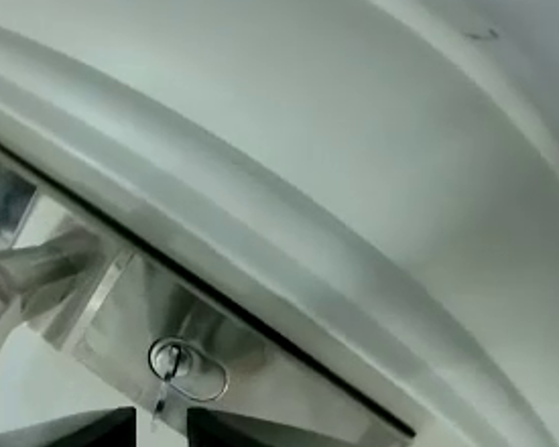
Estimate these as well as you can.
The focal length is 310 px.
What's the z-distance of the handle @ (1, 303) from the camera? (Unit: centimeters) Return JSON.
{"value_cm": 6.4}
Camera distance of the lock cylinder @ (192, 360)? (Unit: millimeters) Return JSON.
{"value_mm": 124}
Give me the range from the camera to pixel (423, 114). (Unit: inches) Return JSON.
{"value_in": 4.0}
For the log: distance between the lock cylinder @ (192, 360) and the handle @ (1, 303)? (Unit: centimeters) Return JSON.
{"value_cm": 8.4}
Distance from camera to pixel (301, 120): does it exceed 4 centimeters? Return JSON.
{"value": true}
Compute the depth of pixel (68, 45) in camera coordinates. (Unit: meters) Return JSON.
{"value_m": 0.089}
